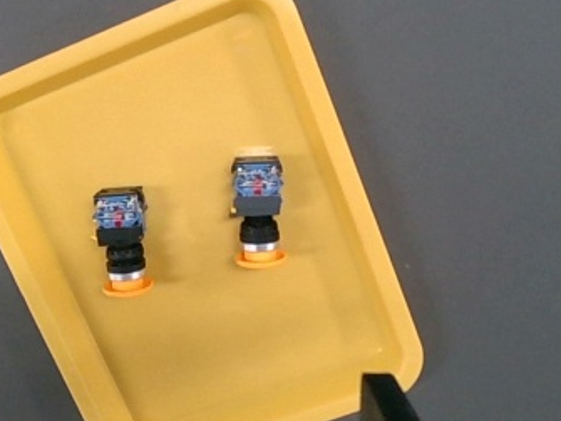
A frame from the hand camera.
Q: At what distance from the camera does the spot at (456, 306) appear?
A: Depth: 530 millimetres.
Q: How far from the tray near (196, 383) is the spot at (456, 306)?
A: About 215 millimetres, straight-line.
Q: Check whether the distance from the camera to the spot at (268, 363) is below 900 millimetres. Write 1 for yes and 0 for no.
A: 1
